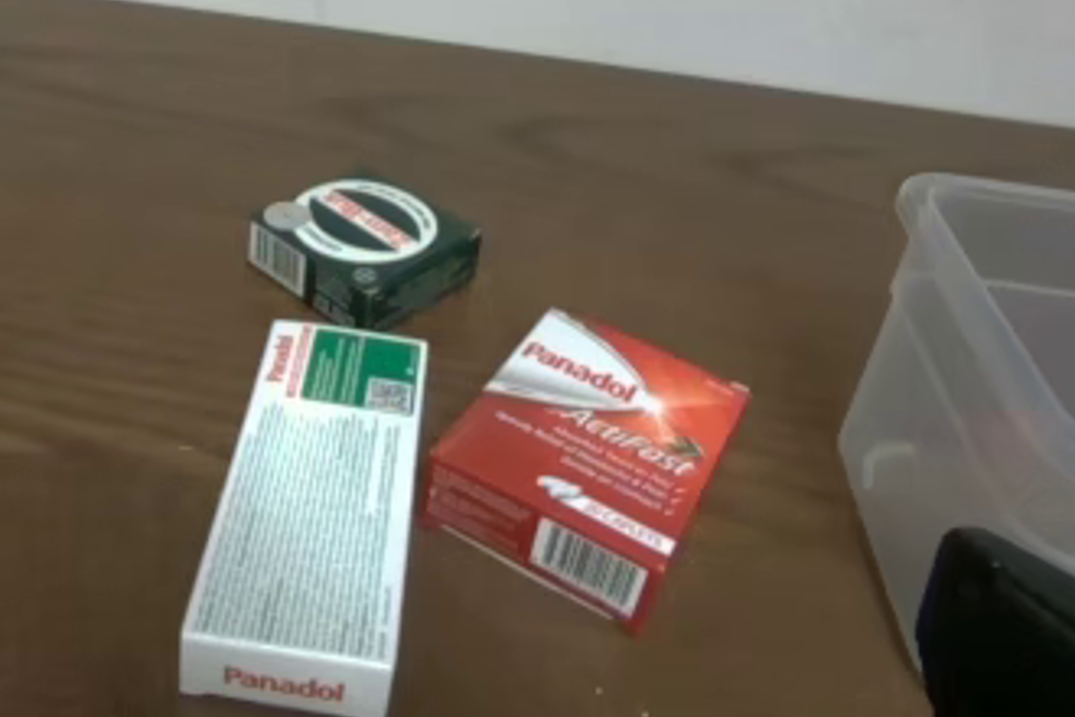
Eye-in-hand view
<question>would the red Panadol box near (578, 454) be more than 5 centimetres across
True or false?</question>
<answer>True.</answer>
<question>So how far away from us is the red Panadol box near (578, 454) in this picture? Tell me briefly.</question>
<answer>The distance between the lens and the red Panadol box near (578, 454) is 30.1 centimetres.</answer>
